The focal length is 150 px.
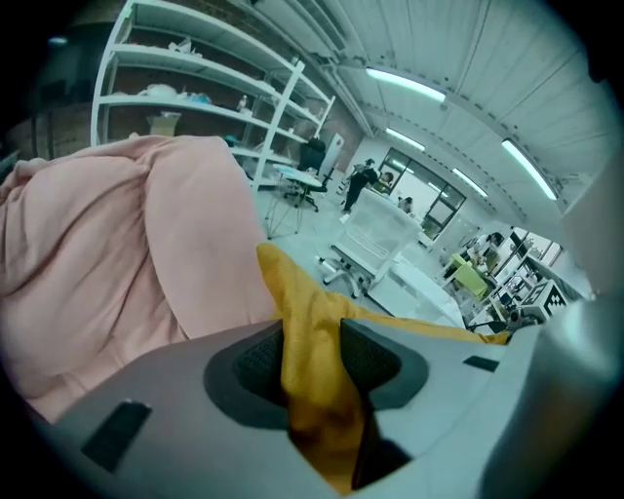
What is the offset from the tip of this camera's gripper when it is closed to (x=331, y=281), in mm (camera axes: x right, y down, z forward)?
(157, 271, 1263)

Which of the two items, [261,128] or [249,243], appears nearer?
[249,243]

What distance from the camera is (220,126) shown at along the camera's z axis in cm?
151.4

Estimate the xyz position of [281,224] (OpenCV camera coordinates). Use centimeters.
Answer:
(-40.7, -27.6, 176.2)

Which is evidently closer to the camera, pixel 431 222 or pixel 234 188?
pixel 234 188

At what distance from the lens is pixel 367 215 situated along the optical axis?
0.946m

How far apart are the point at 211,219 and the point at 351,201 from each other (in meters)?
3.473

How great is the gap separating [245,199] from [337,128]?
4.809 m

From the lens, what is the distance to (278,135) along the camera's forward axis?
7.795 feet

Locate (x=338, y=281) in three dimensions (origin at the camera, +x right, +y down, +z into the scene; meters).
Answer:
(0.239, 0.338, 1.424)

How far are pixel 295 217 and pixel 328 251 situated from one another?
720mm

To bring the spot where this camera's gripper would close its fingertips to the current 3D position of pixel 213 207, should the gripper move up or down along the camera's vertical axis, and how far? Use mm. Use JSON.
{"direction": "up", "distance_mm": 101}

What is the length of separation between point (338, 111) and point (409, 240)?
4.232m

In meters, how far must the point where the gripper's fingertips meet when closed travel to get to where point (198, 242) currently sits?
0.157

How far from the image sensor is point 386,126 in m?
3.681

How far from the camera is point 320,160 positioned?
2417 millimetres

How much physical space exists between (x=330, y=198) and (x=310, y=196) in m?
1.297

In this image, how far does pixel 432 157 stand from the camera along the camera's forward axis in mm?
3872

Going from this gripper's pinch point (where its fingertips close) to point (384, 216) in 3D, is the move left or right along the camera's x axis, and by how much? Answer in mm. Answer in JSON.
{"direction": "right", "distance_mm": 433}

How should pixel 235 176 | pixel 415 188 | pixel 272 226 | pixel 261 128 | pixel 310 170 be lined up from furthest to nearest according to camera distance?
pixel 415 188 → pixel 261 128 → pixel 272 226 → pixel 310 170 → pixel 235 176

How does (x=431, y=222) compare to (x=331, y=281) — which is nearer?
(x=331, y=281)

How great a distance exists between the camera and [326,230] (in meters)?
2.175

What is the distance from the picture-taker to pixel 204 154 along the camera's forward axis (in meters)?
0.152

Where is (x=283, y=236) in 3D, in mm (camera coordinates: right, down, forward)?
(-346, -119, 1596)

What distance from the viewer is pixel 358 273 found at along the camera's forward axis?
1.604m

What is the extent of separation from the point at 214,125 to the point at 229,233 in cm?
244.7

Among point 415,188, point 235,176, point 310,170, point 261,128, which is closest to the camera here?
point 235,176
